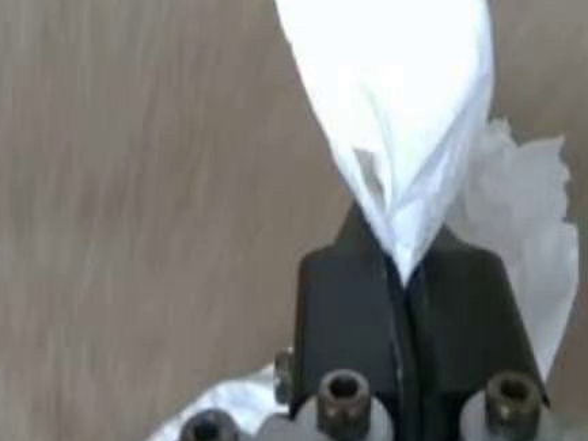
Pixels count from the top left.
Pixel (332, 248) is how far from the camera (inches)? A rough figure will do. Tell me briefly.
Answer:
The distance between the lens and pixel (332, 248) is 5 inches.
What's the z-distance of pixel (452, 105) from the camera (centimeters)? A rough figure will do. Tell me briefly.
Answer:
The z-distance from the camera to pixel (452, 105) is 12 centimeters.
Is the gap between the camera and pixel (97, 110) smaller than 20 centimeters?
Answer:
yes
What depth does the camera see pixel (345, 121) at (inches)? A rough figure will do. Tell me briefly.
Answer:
Seen from the camera, pixel (345, 121) lies at a depth of 5 inches.
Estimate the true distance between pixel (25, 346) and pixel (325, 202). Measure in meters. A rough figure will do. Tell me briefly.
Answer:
Pixel (25, 346) and pixel (325, 202) sit about 0.07 meters from each other.
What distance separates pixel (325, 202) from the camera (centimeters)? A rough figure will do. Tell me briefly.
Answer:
The range from the camera to pixel (325, 202) is 15 centimeters.
